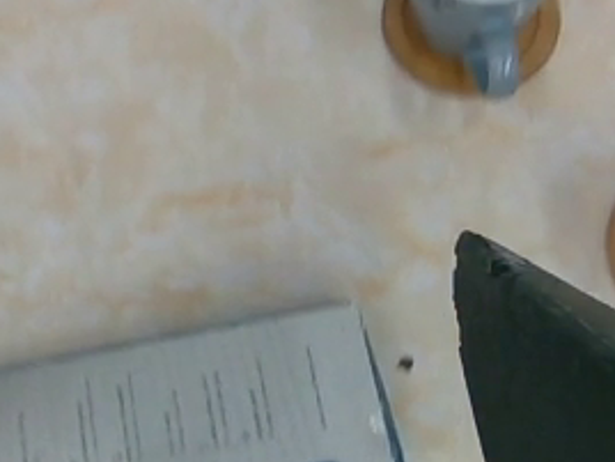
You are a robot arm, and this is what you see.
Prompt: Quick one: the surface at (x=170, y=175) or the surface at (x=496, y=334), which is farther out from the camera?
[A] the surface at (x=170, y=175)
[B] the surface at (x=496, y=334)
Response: A

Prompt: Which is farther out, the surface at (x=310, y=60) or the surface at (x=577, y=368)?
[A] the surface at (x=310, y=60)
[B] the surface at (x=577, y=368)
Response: A

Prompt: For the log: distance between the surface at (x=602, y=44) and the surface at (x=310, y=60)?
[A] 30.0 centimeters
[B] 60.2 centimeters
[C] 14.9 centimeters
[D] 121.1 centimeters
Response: C

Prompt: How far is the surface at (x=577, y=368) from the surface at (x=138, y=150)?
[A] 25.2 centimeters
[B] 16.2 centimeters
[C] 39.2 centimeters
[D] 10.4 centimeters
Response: C

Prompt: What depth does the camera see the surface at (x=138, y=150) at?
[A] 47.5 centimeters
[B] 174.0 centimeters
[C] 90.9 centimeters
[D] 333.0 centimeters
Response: A

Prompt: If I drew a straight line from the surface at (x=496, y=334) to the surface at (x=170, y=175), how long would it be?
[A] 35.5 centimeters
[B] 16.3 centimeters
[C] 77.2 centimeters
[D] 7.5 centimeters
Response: A

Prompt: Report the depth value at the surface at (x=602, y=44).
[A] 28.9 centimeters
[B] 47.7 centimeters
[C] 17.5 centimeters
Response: B

